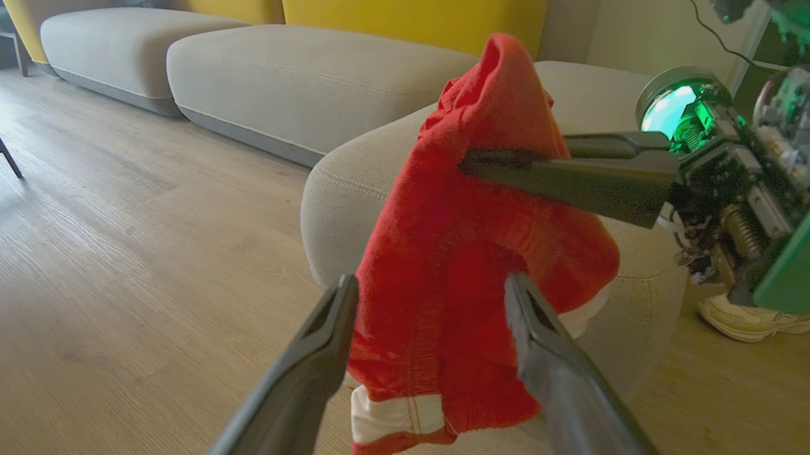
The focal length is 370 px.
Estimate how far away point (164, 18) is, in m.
1.523
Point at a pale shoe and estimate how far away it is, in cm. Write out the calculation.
Position in the image: (751, 321)
Endpoints: (697, 310), (802, 333)
Size in pixels = √((802 - 697)² + (333 - 310)²) = 107 px
Real size ≈ 23.6 cm
Distance from the camera = focal length × real size / size in pixels = 370 × 23.6 / 107 = 81.6 cm
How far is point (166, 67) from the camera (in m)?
1.335
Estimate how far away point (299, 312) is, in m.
0.770
